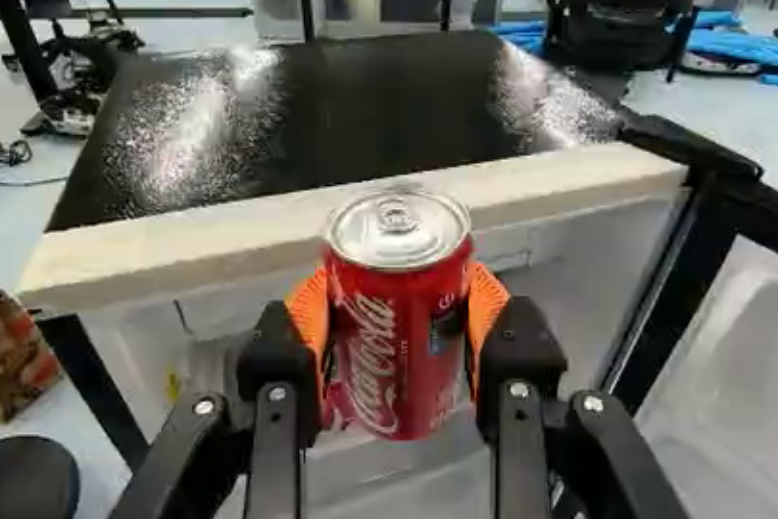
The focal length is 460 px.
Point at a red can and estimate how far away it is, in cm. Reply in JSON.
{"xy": [398, 343], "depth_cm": 16.8}
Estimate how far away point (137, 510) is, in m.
0.096
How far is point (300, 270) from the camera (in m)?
0.271
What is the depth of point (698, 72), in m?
2.894
